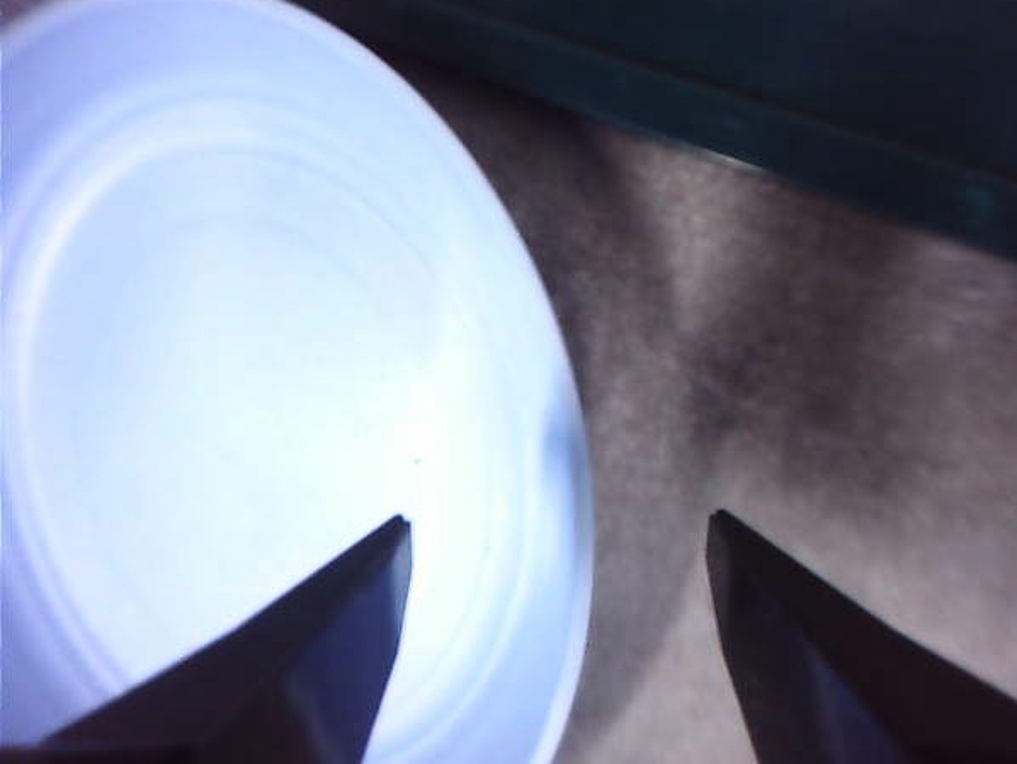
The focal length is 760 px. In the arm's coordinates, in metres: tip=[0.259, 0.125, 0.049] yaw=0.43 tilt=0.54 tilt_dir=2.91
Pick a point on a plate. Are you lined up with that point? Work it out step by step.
Plate: at (281, 334)
Where the gripper would land: (624, 499)
Gap right in the image ≈ -0.083 m
Gap up in the image ≈ 0.030 m
Image right, in the arm's axes = (cos(yaw), sin(yaw)) = (cos(0.43), sin(0.43)) = (0.909, 0.417)
Image up, in the arm's axes = (-sin(yaw), cos(yaw)) = (-0.417, 0.909)
Move = gap right × image right + gap up × image up = -0.083 × (0.909, 0.417) + 0.030 × (-0.417, 0.909) = (-0.088, -0.007) m
Goal = tip + move = (0.259, 0.125) + (-0.088, -0.007) = (0.171, 0.118) m
Length of the move = √((-0.088)² + (-0.007)²) = 0.088 m
Lined up (within 0.02 m)? 0.088 ≥ 0.02, so no
